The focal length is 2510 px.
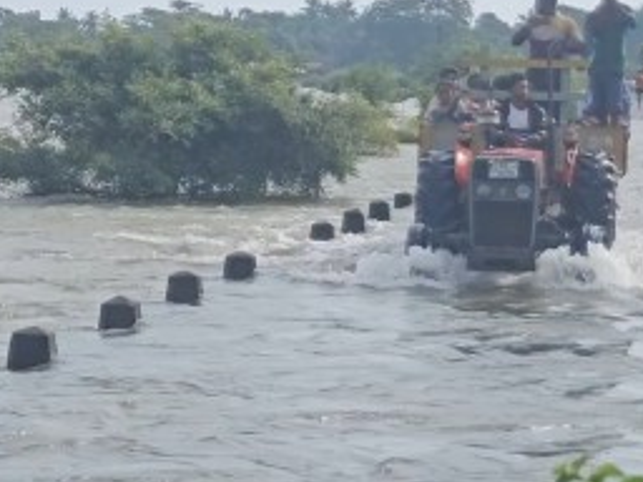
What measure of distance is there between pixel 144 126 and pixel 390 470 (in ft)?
89.7

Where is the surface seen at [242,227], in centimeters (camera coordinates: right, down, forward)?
(-109, -19, 3440)

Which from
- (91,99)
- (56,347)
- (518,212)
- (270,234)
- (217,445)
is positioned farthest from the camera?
(91,99)

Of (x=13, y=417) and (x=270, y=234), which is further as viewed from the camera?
(x=270, y=234)

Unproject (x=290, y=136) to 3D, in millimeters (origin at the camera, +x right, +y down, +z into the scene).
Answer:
(-512, -1700, 40892)

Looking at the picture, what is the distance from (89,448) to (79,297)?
10.6m

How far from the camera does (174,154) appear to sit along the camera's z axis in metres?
40.3

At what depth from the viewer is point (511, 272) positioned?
23840mm

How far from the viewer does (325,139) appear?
135 ft

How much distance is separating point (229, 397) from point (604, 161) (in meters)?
8.43

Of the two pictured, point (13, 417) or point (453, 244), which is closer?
point (13, 417)

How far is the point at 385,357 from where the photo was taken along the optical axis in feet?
59.9

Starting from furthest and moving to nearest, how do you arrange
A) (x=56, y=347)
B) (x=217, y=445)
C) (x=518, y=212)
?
(x=518, y=212), (x=56, y=347), (x=217, y=445)

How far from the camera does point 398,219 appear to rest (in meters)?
34.9

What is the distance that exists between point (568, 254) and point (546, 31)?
214cm

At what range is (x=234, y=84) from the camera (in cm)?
4108

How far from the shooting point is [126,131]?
40.2 m

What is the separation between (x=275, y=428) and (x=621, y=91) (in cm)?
1113

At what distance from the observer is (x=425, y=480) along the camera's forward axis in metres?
12.6

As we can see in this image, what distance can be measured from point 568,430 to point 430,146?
988 cm

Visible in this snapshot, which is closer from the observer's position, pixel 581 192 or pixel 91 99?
pixel 581 192

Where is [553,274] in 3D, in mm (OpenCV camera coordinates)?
(2214, 323, 23905)

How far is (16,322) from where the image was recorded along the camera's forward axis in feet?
69.4
